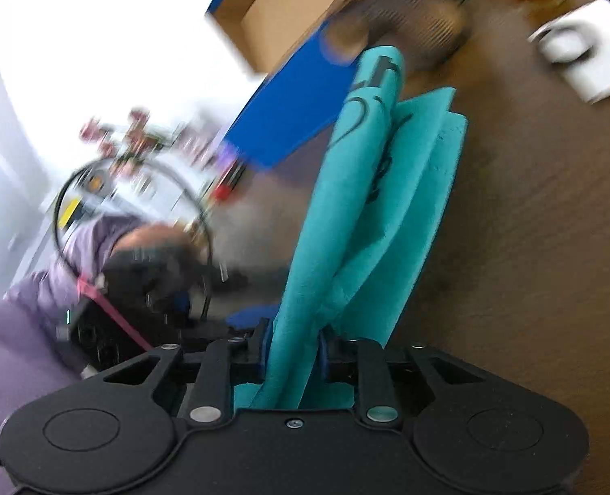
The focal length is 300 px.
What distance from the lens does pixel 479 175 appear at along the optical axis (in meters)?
0.132

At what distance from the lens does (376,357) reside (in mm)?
81

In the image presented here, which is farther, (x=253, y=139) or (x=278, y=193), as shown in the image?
(x=253, y=139)

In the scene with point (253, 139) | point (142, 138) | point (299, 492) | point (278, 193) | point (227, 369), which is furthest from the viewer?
point (142, 138)

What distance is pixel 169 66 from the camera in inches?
33.27

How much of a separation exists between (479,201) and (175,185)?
3.497 feet

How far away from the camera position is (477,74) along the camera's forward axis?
16.7 centimetres

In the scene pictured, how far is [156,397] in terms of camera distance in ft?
0.196

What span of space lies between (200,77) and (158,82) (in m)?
0.218

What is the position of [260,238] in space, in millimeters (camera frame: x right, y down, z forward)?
(-54, -11, 358)

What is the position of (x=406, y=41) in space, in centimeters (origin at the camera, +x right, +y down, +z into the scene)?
(9.9, -20.0, 22.7)

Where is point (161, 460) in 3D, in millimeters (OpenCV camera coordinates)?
(-25, 38, 39)

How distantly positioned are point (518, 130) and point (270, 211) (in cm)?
31.0

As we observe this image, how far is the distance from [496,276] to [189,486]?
0.387 feet

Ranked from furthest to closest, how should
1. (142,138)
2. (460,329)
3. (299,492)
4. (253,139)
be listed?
(142,138) > (253,139) > (460,329) > (299,492)

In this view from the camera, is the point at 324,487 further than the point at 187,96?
No

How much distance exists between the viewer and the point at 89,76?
3.087 feet

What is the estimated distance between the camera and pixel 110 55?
81.9 centimetres

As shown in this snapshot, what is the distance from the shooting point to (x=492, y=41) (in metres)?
0.166

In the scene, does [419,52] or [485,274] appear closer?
[485,274]

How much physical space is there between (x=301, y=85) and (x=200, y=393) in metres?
0.402

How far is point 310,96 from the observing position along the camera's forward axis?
1.241 feet
